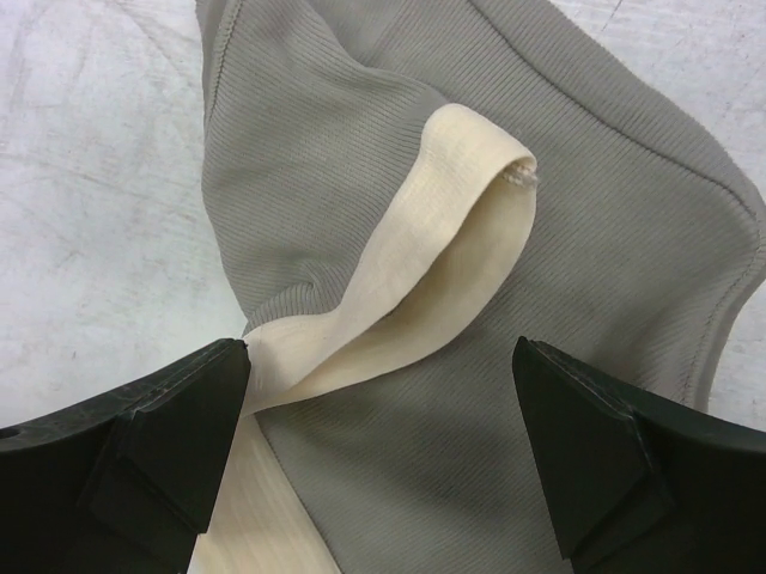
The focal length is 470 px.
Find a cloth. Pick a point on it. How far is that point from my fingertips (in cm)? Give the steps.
Where the fingertips would meet: at (371, 344), depth ≈ 14.9 cm
Cloth: at (400, 471), depth ≈ 16.9 cm
Ahead = object depth − fingertip depth = 16.9 − 14.9 = 2.0 cm
Right of the fingertips ≈ 1.0 cm
Down from the fingertips ≈ 4.8 cm
Distance = √(ahead² + right² + down²) = √(2.0² + 1.0² + 4.8²) = 5.3 cm
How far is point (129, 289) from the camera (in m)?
0.198
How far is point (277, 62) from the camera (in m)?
0.150
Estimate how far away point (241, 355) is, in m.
0.148
